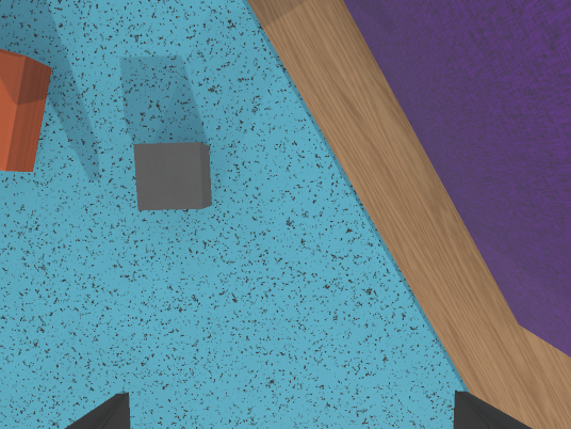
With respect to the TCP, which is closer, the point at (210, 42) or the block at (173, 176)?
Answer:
It's the block at (173, 176) that's closer.
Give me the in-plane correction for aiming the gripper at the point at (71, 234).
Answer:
I'd say 0.093 m left and 0.055 m up.
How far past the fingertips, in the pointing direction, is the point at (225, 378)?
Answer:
Estimated 0.058 m.
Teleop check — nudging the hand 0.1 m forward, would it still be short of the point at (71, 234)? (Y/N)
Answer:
N
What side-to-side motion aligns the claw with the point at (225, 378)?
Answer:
It comes to 0.028 m left.
